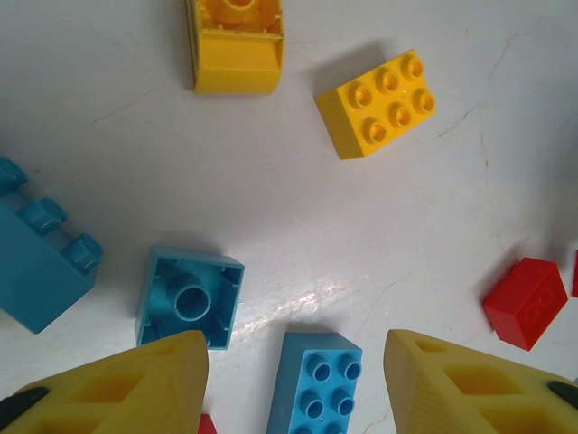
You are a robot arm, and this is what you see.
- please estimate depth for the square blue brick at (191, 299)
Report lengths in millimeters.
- Approximately 128 mm
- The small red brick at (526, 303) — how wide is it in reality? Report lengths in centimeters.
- Approximately 3.8 cm
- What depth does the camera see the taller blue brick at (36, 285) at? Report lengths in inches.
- Approximately 3.7 in
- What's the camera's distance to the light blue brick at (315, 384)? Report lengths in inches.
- Approximately 6.0 in
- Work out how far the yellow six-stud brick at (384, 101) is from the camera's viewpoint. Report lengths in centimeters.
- Approximately 15.5 cm
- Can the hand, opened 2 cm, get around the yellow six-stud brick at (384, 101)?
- No
